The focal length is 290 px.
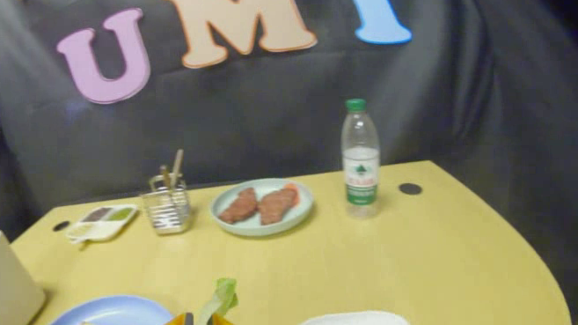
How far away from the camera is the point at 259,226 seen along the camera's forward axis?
1.525ft

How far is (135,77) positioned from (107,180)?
0.38m

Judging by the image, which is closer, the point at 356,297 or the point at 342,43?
the point at 356,297

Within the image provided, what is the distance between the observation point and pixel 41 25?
1.912 feet

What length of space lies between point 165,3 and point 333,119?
59.2cm

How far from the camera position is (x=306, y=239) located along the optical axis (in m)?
0.47

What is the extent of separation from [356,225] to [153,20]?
0.77m

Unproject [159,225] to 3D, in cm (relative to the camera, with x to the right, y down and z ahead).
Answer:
(-24.9, 13.7, 50.6)

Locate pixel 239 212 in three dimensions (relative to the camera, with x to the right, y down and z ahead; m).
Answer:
(-0.094, 0.111, 0.544)

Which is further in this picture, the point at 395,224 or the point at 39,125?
the point at 39,125

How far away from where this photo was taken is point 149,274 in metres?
0.39

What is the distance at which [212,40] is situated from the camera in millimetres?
694

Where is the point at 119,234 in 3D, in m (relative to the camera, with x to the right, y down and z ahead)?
(-0.353, 0.170, 0.511)

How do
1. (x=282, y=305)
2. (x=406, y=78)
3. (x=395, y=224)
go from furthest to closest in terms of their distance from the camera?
1. (x=406, y=78)
2. (x=395, y=224)
3. (x=282, y=305)

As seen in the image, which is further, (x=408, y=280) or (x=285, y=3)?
(x=285, y=3)

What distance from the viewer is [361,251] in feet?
1.39

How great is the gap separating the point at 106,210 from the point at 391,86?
871 millimetres

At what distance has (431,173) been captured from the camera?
0.70 metres

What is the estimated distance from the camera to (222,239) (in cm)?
48.8

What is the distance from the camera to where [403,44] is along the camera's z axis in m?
0.73

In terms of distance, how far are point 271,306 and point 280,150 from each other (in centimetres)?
55.1

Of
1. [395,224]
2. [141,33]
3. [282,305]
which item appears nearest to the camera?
[282,305]

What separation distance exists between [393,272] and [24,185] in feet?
3.83
